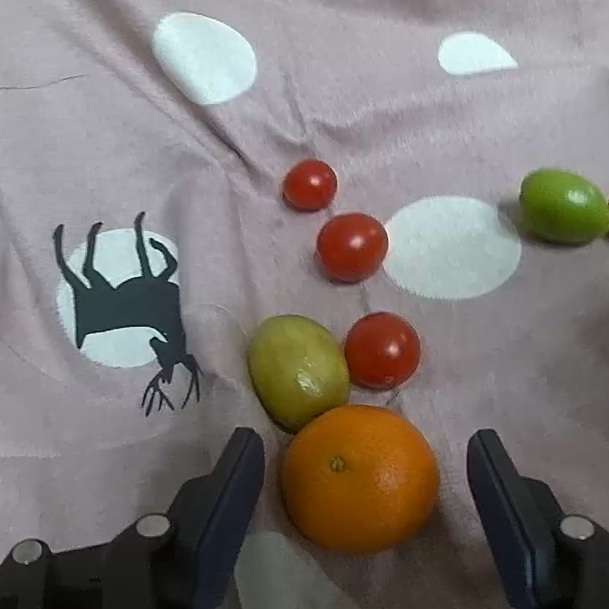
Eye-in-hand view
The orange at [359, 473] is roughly 4 cm across.
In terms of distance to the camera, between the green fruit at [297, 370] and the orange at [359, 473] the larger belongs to the green fruit.
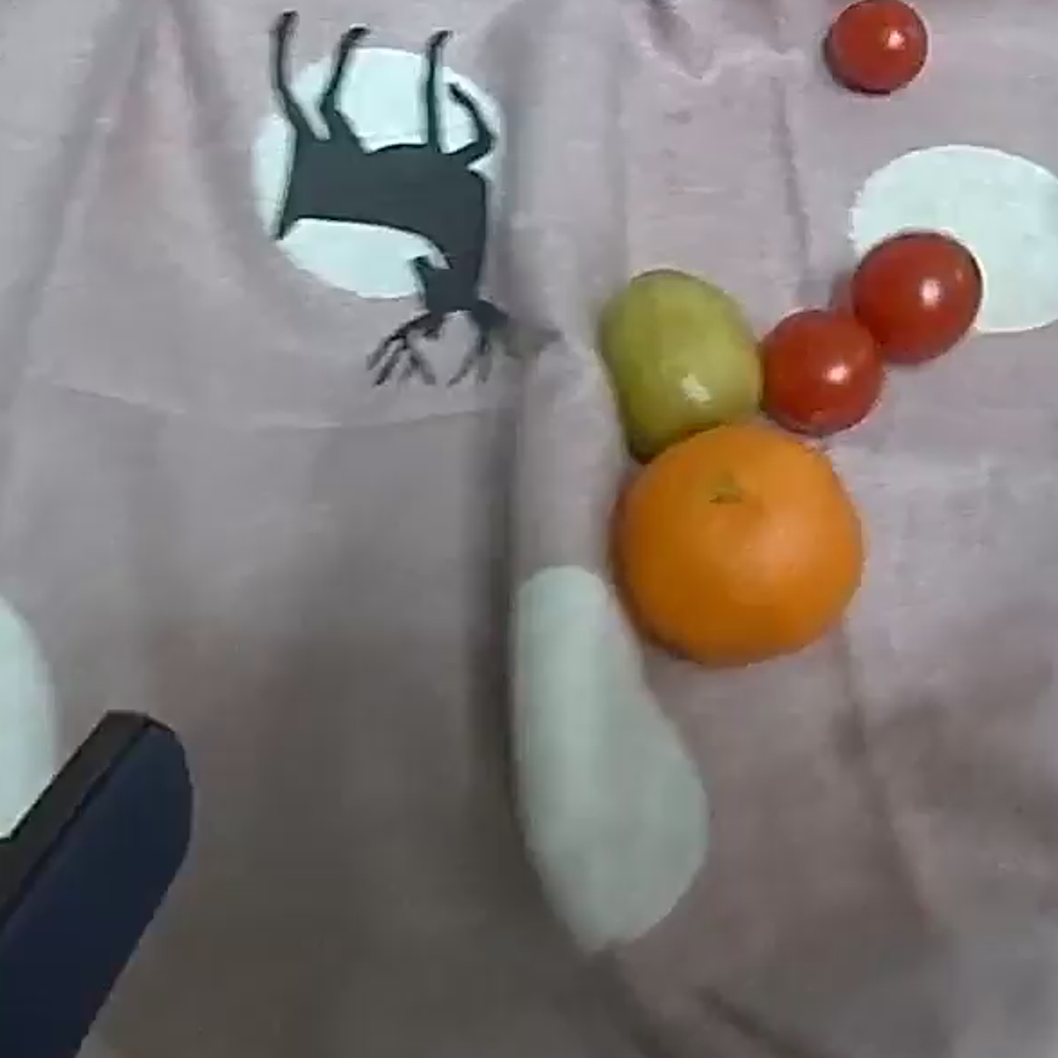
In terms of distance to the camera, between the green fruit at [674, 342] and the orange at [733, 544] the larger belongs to the green fruit.
